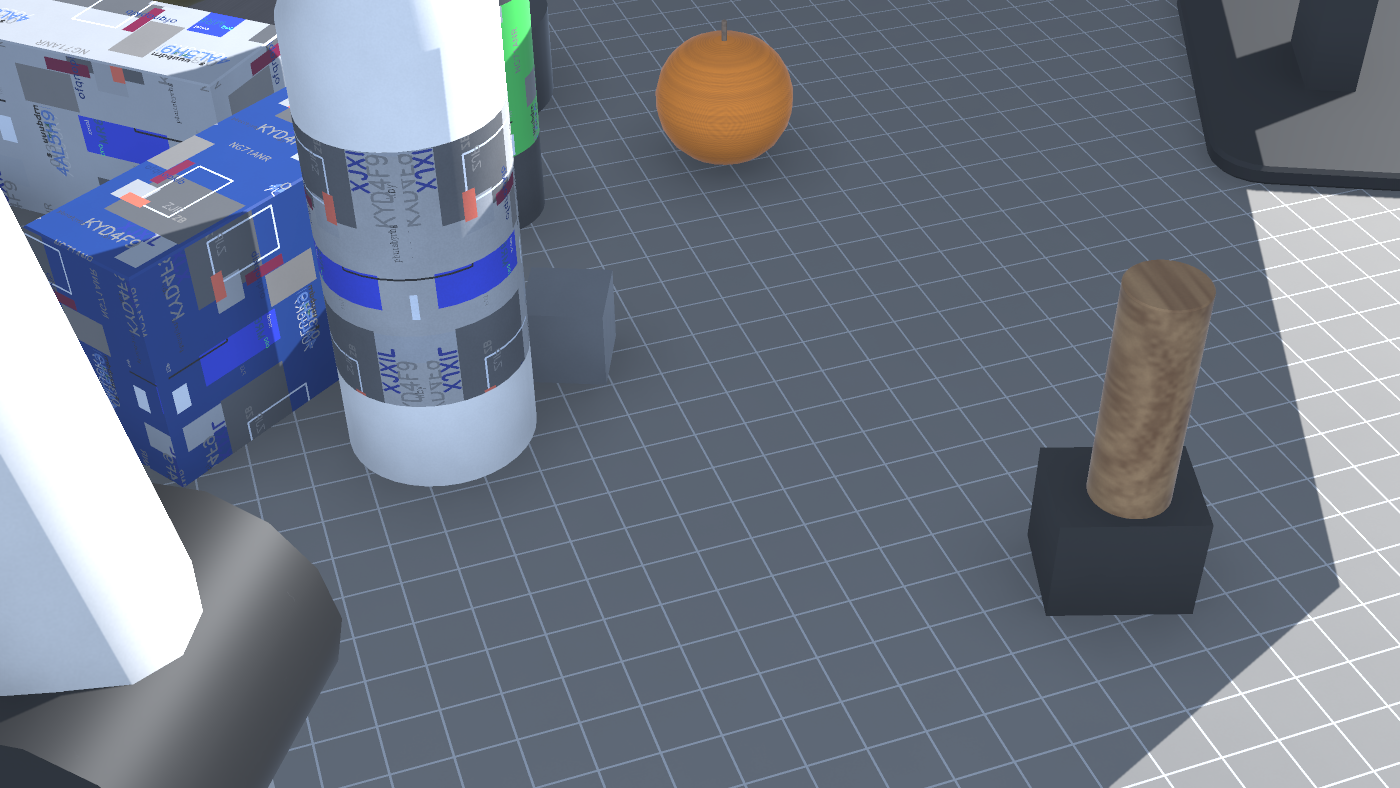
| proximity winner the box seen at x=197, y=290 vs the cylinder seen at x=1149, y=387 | the cylinder |
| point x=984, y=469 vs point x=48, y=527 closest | point x=48, y=527 |
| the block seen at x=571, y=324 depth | 27.6 inches |
